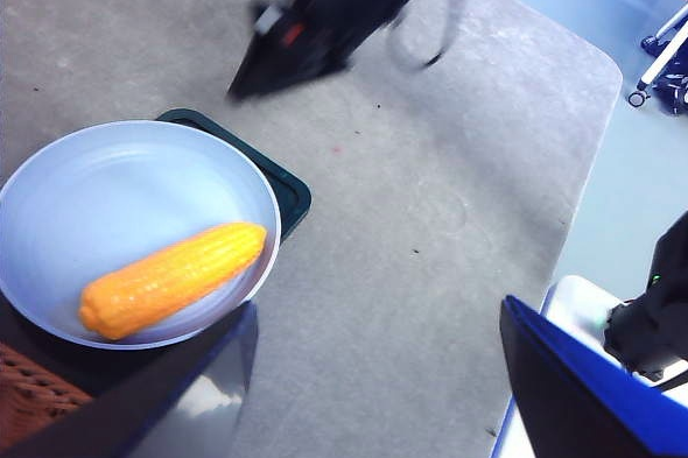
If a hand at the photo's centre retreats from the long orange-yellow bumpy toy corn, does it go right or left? right
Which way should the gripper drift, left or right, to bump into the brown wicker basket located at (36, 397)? left
